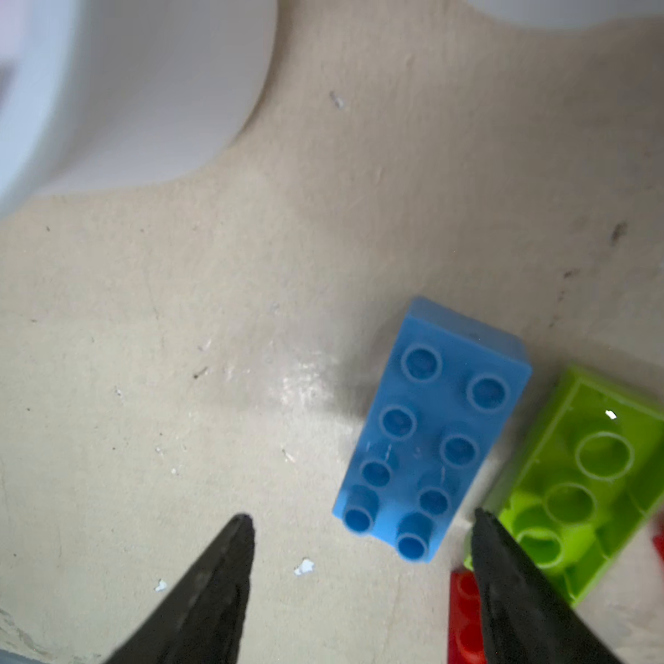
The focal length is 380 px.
which one closer to gripper, the blue brick at pixel [459, 369] or the white rounded plastic tub at pixel [16, 100]?

blue brick

how much do we translate the arm in the plane at right angles to the fingers to target the lime green lego at pixel [610, 450]
Measure in cm. Just the number. Count right and up as positive.

(6.4, 1.9)

Along the approach direction, how far must the gripper still advance to reach the lime green lego at pixel [610, 450] (cm)? Just the number.

0.9

